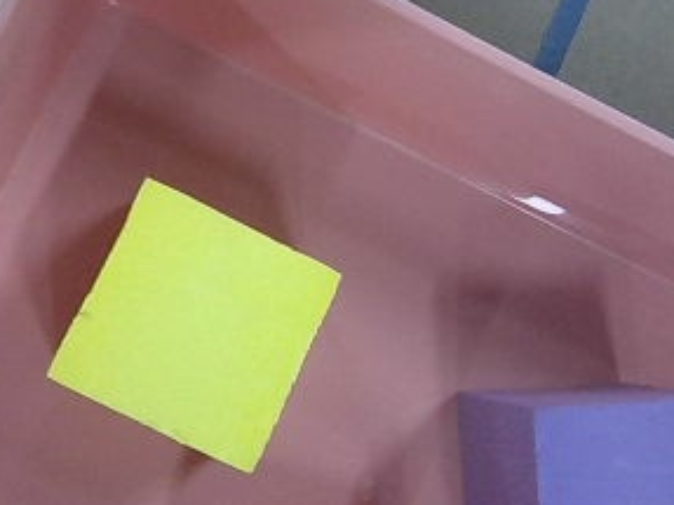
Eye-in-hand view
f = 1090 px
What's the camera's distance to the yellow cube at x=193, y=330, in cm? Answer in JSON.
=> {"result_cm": 29.9}
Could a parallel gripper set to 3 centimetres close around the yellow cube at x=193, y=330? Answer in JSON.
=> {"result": false}
